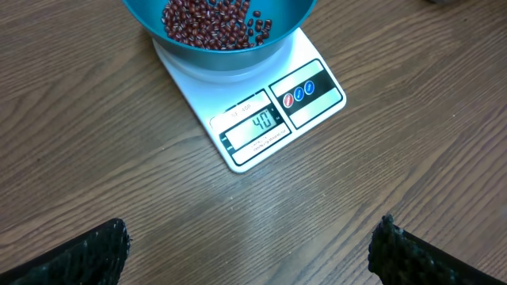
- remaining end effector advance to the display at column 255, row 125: 6.9in
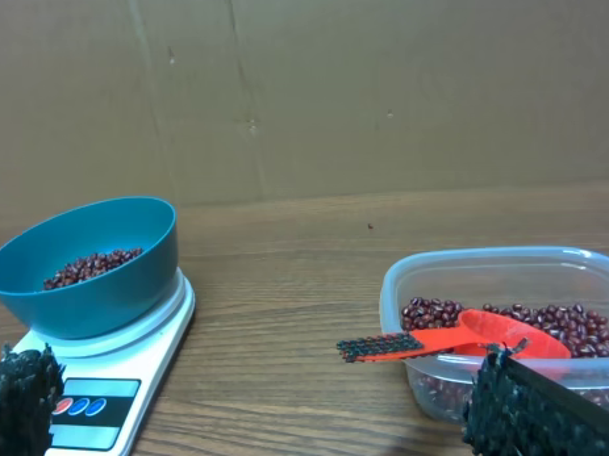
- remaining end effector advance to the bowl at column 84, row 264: 11.6in
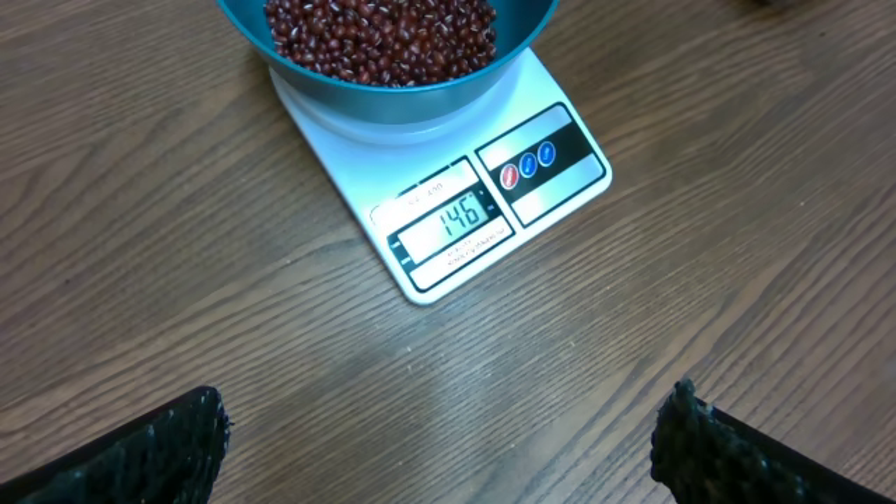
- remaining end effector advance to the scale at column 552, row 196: 7.6in
